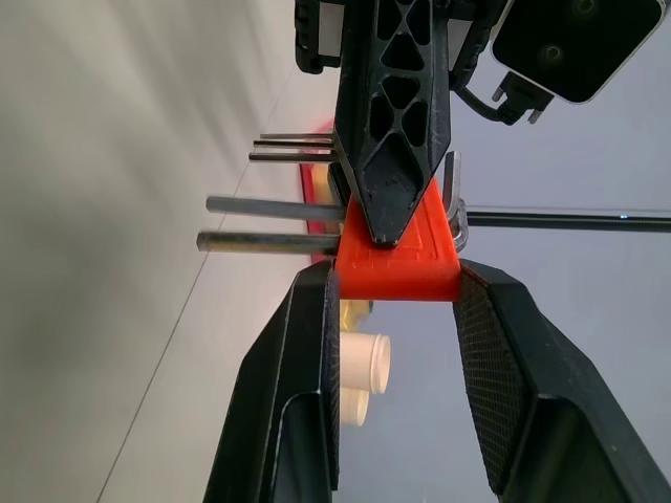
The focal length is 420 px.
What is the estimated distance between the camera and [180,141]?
24.0cm

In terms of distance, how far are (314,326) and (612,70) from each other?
0.408 feet

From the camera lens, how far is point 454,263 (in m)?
0.090

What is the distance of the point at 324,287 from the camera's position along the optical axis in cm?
7.8

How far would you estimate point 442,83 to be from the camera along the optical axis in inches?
3.93

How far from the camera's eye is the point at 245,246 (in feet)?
0.360

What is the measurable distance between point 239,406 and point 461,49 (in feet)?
0.404

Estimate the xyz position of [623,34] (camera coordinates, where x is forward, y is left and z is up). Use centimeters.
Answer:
(11.9, -8.4, 6.2)

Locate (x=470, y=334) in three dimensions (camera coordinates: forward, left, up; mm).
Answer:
(82, -28, -17)

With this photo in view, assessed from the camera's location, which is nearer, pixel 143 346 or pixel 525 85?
pixel 525 85

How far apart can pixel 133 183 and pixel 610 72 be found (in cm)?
20.0

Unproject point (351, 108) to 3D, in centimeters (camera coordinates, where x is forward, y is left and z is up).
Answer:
(10.0, -0.5, 3.4)

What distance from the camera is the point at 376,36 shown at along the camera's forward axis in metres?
0.095

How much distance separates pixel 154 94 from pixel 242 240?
0.149 m

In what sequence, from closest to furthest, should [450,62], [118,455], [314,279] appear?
[314,279] < [450,62] < [118,455]

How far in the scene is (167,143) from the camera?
0.228 meters

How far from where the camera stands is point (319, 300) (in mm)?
75

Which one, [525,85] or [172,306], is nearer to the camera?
[525,85]

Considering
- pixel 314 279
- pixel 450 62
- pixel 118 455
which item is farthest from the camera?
pixel 118 455

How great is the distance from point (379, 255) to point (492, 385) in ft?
0.118

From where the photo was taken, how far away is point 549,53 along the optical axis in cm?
12.7

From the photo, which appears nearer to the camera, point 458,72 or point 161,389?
point 458,72

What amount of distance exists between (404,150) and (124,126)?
156 mm
